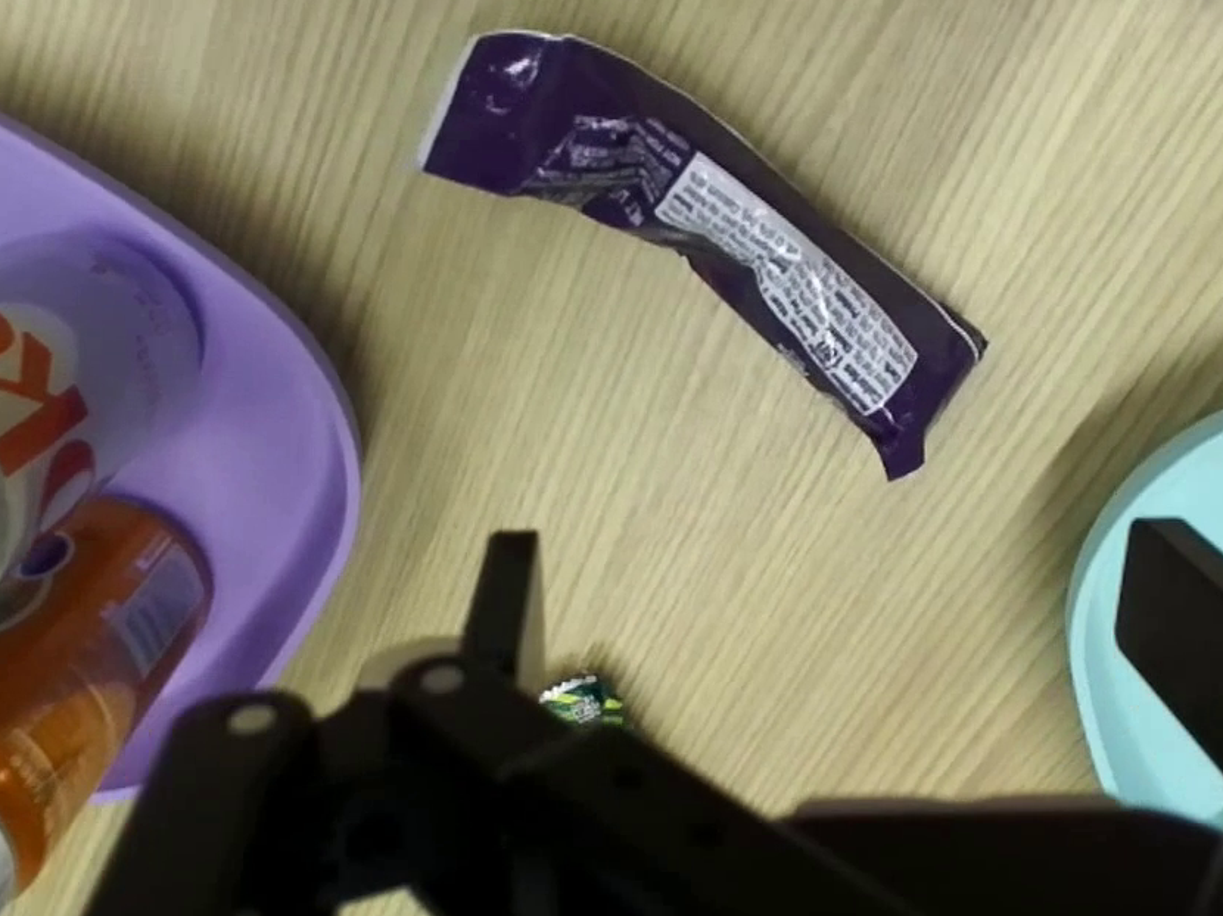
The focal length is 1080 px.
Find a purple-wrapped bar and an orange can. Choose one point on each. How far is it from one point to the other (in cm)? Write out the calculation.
Purple-wrapped bar: pixel (710, 224), depth: about 23.5 cm
Orange can: pixel (18, 695), depth: about 23.2 cm
Gap across the image: about 18.1 cm
Depth gap = 23.5 - 23.2 = 0.3 cm
Distance = sqrt(gap across the image^2 + depth gap^2) = sqrt(18.1^2 + 0.3^2) = 18.1 cm
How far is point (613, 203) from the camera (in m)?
0.25
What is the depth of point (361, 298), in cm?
27.9
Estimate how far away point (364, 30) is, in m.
0.25
